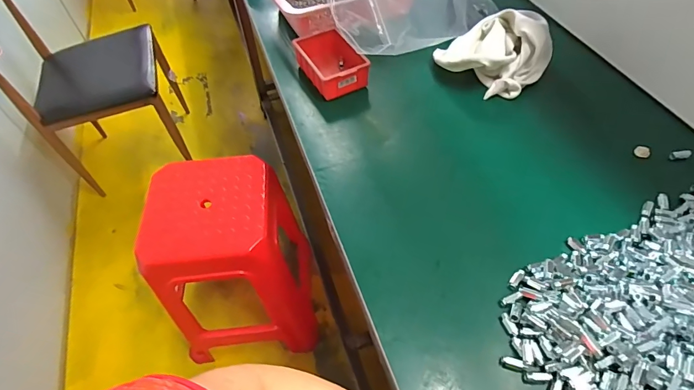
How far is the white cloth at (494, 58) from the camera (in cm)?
72.8
